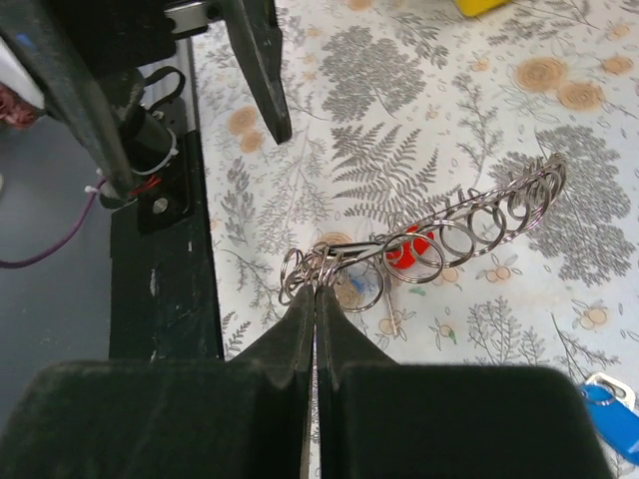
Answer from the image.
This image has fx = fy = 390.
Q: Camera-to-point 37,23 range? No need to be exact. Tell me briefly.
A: That's 118 millimetres.
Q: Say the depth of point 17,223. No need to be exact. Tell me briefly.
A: Depth: 545 millimetres.
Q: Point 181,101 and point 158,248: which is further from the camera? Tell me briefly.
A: It's point 181,101.
